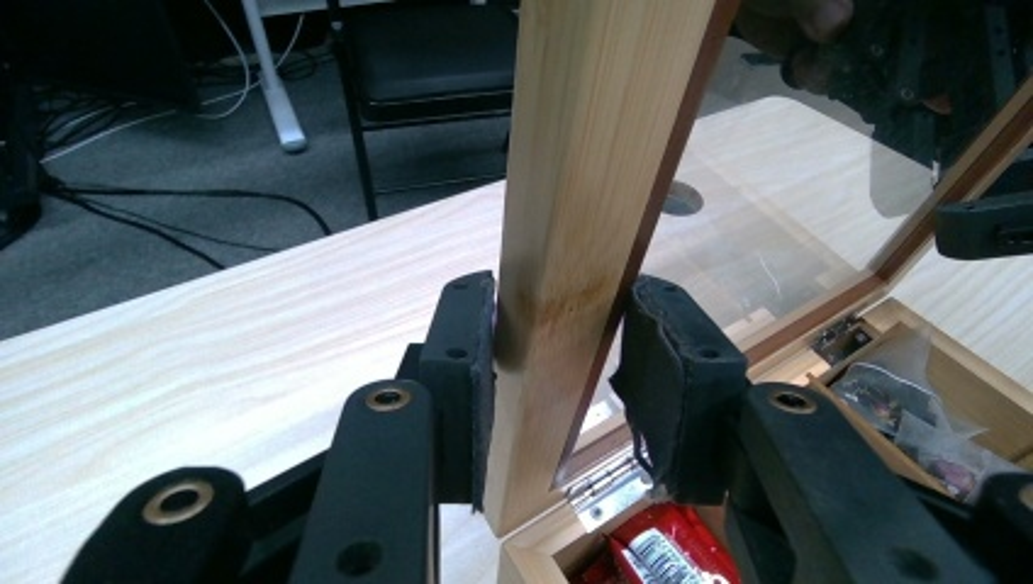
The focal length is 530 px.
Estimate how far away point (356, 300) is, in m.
0.340
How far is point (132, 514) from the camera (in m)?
0.054
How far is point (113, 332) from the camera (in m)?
0.312
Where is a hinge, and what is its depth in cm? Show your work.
Position in the image: (615, 485)
Endpoints: (596, 470), (623, 510)
Apparent span = √((623 − 596)² + (510 − 470)²) = 48 px
True span ≈ 1.6 cm
Depth = focal length × true span / apparent span = 530 × 1.6 / 48 = 17.7 cm
